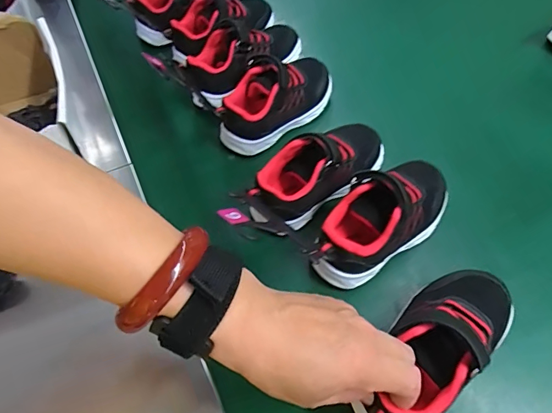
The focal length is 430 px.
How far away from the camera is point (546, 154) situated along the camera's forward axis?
0.476m

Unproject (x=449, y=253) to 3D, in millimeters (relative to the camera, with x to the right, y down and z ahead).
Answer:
(164, 44, 407)

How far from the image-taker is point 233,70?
1.585 ft

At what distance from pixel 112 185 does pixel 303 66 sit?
0.337 metres

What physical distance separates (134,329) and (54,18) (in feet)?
2.019

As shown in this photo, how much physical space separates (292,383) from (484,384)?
0.193 metres

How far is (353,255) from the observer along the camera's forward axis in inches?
13.66

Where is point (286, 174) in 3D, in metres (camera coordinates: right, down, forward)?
(0.010, -0.031, 0.428)

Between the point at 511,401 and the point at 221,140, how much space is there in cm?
36.7

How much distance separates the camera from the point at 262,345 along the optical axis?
0.769 ft

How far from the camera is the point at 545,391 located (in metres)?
0.343

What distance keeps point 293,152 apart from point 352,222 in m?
0.086

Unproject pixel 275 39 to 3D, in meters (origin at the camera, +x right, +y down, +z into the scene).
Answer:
(-0.001, -0.198, 0.510)

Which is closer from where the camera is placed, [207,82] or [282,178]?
[282,178]

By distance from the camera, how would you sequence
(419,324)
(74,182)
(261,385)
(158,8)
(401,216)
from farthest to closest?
(158,8) > (401,216) > (419,324) > (261,385) > (74,182)

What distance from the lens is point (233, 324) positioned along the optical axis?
0.233 m

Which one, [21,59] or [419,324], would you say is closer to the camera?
[419,324]

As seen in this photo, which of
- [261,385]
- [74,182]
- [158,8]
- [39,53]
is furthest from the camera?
[158,8]

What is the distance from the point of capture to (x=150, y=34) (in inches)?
22.44

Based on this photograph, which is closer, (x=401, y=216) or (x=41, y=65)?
(x=401, y=216)

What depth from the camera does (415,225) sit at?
1.254 feet

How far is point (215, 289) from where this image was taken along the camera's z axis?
22.4cm

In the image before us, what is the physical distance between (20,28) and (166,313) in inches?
15.28
